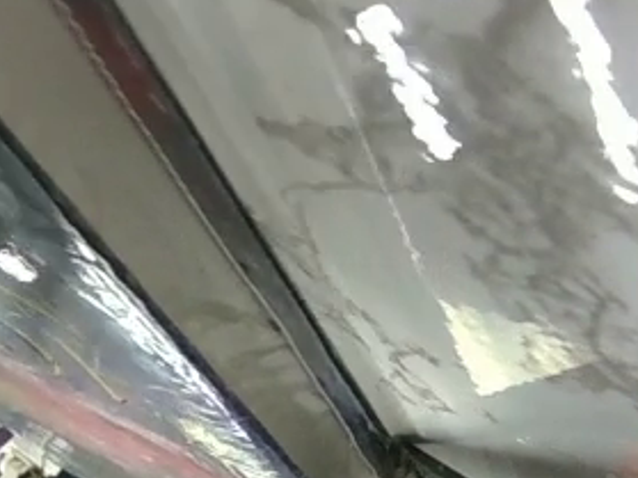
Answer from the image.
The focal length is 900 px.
In this image, the depth of the spot at (225, 5) is roughly 2.6 inches.
Measured from the camera, the spot at (460, 275) is 3.1 inches away.
In this photo, of the spot at (21, 309) and the spot at (197, 211), the one closer to the camera is the spot at (197, 211).
The spot at (179, 133) appears at a camera distance of 3.3 inches.
Of the spot at (213, 248) and the spot at (161, 403), the camera is closer to the spot at (213, 248).
The segment joining the spot at (161, 403) and the spot at (179, 133) has a length of 2.2 inches.
